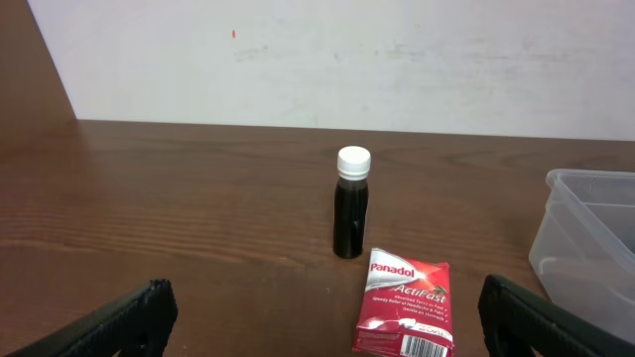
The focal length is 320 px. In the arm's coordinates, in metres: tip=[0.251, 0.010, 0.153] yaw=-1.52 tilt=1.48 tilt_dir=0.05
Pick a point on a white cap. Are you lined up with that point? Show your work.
White cap: at (353, 157)
Going straight down, the gripper lands: below the image
Offset right in the image ≈ 0.031 m
Offset up in the image ≈ 0.193 m
Image right, in the arm's axes = (cos(yaw), sin(yaw)) = (cos(-1.52), sin(-1.52)) = (0.051, -0.999)
Image up, in the arm's axes = (-sin(yaw), cos(yaw)) = (0.999, 0.051)
Move = offset right · image right + offset up · image up = 0.031 · (0.051, -0.999) + 0.193 · (0.999, 0.051) = (0.194, -0.021) m
Target = tip + move = (0.251, 0.010) + (0.194, -0.021) = (0.445, -0.011) m
Length of the move = √(0.194² + (-0.021)²) = 0.195 m
Lined up (within 0.02 m)? 0.195 ≥ 0.02, so no
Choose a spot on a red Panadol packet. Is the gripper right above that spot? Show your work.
Red Panadol packet: at (404, 323)
Going straight down, the gripper lands: below the image
Offset right in the image ≈ 0.065 m
Offset up in the image ≈ 0.081 m
Image right, in the arm's axes = (cos(yaw), sin(yaw)) = (cos(-1.52), sin(-1.52)) = (0.051, -0.999)
Image up, in the arm's axes = (-sin(yaw), cos(yaw)) = (0.999, 0.051)
Move = offset right · image right + offset up · image up = 0.065 · (0.051, -0.999) + 0.081 · (0.999, 0.051) = (0.084, -0.061) m
Target = tip + move = (0.251, 0.010) + (0.084, -0.061) = (0.335, -0.051) m
Length of the move = √(0.084² + (-0.061)²) = 0.104 m
Lined up (within 0.02 m)? 0.104 ≥ 0.02, so no
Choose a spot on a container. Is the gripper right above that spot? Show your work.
Container: at (580, 256)
Going straight down, the gripper lands: below the image
Offset right in the image ≈ 0.209 m
Offset up in the image ≈ 0.122 m
Image right, in the arm's axes = (cos(yaw), sin(yaw)) = (cos(-1.52), sin(-1.52)) = (0.051, -0.999)
Image up, in the arm's axes = (-sin(yaw), cos(yaw)) = (0.999, 0.051)
Move = offset right · image right + offset up · image up = 0.209 · (0.051, -0.999) + 0.122 · (0.999, 0.051) = (0.133, -0.203) m
Target = tip + move = (0.251, 0.010) + (0.133, -0.203) = (0.384, -0.193) m
Length of the move = √(0.133² + (-0.203)²) = 0.243 m
Lined up (within 0.02 m)? 0.243 ≥ 0.02, so no
